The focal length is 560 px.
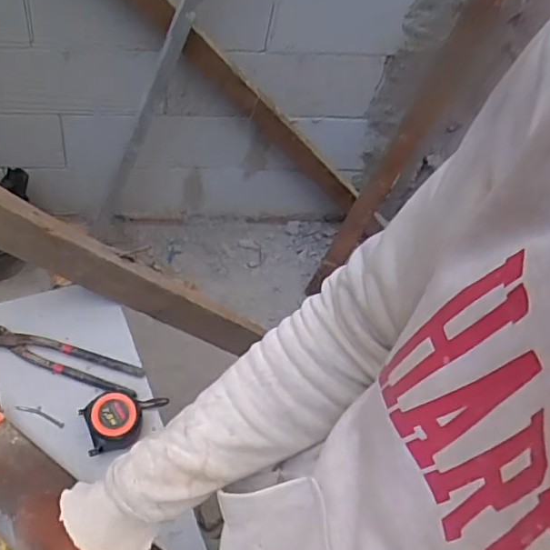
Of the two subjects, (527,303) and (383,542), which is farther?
(383,542)

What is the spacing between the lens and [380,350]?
0.441 m

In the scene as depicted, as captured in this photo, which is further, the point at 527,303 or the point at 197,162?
the point at 197,162

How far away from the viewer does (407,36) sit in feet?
5.263

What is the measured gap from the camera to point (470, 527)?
0.282 meters

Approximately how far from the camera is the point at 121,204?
188.4 cm

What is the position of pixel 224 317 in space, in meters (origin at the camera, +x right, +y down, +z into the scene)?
(-0.089, 0.071, 0.924)

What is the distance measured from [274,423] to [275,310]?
1.476 meters

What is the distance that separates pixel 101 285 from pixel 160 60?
86.7cm

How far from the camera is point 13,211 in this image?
2.059 ft

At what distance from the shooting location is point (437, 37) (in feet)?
5.435

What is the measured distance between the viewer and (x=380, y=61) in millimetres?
1686

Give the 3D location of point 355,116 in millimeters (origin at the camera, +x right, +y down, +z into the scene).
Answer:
(227, -480, 1776)

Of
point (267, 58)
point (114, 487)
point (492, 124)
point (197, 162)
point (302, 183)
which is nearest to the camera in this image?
point (492, 124)

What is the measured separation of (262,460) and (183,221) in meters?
1.620

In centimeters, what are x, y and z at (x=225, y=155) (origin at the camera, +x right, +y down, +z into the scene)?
(-17.5, -40.1, 188.2)

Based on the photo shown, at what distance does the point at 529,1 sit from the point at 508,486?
1628 millimetres

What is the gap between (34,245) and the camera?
0.670m

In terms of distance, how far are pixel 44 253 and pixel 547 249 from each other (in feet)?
1.916

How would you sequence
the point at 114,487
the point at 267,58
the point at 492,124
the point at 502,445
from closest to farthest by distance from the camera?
the point at 502,445 < the point at 492,124 < the point at 114,487 < the point at 267,58

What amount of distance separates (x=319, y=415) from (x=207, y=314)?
472mm

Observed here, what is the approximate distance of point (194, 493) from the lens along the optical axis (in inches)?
17.83

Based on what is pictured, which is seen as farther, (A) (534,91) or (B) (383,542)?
(B) (383,542)
